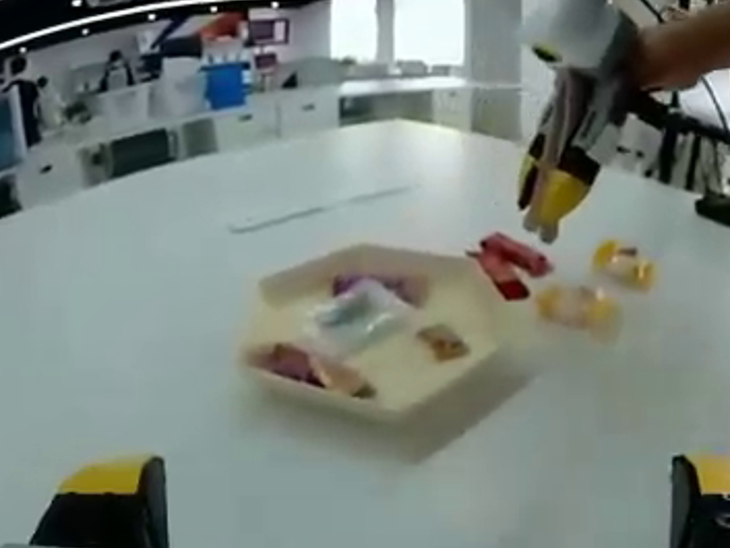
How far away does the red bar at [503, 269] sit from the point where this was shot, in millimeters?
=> 415 millimeters
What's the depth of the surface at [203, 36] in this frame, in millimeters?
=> 5412 millimeters
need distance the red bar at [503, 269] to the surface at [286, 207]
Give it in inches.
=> 14.0 inches
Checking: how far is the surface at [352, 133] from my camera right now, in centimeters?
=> 117.3 centimeters
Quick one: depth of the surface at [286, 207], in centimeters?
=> 64.5 centimeters
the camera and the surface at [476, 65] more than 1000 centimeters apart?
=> no
